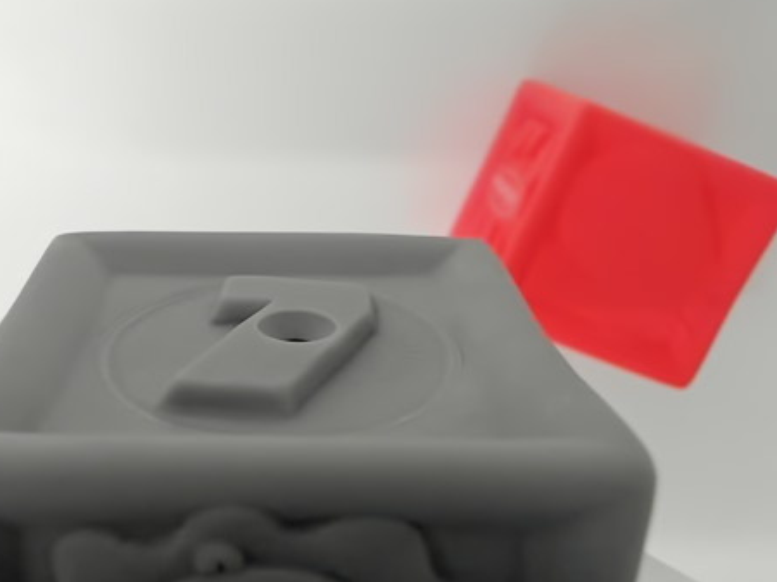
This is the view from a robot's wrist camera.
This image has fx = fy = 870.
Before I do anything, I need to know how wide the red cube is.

2.8 in

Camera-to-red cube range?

7.9 in

